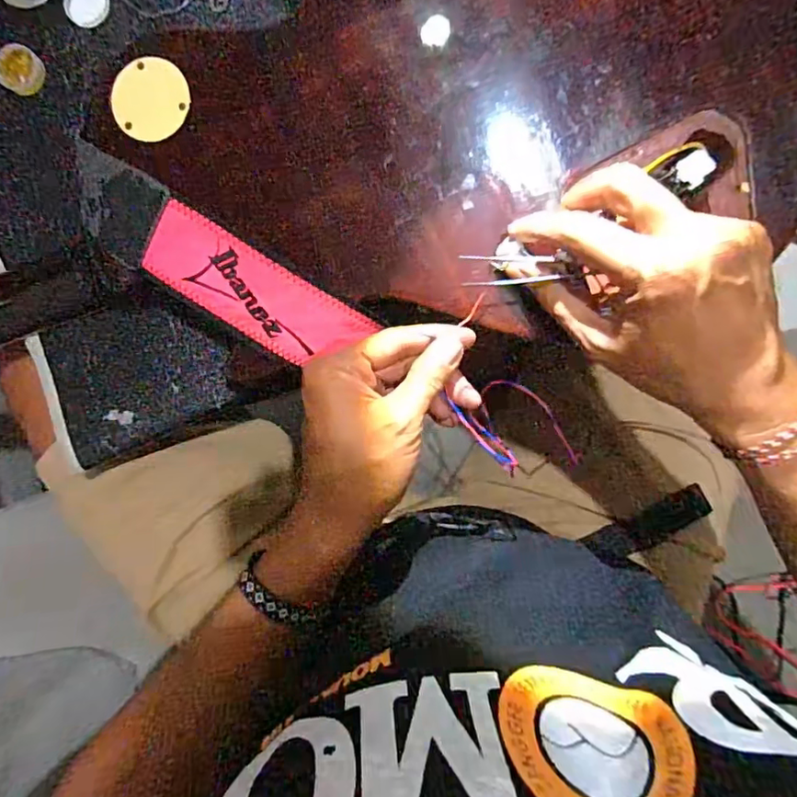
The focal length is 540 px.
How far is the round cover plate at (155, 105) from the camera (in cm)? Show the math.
Opposite edges: (150, 56), (150, 143)
Real size ≈ 5.6 cm
Size in the image = 143 - 56 = 87 px
Depth = focal length * real size / size in the image = 540 * 5.6 / 87 = 34.8 cm
